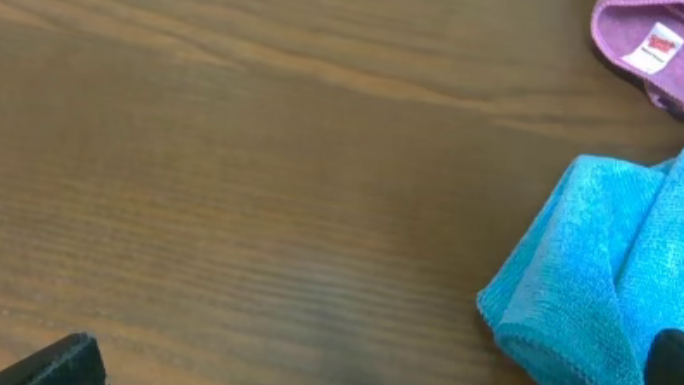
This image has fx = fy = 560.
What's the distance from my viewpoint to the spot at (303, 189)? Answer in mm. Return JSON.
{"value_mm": 266}
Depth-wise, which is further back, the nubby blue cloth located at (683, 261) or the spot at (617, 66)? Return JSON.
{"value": "spot at (617, 66)"}
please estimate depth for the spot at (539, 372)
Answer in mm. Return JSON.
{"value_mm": 205}
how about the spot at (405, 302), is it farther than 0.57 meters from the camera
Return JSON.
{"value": false}
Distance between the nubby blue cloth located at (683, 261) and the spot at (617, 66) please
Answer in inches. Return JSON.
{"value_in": 7.7}
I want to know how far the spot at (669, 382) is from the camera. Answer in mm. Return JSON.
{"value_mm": 88}
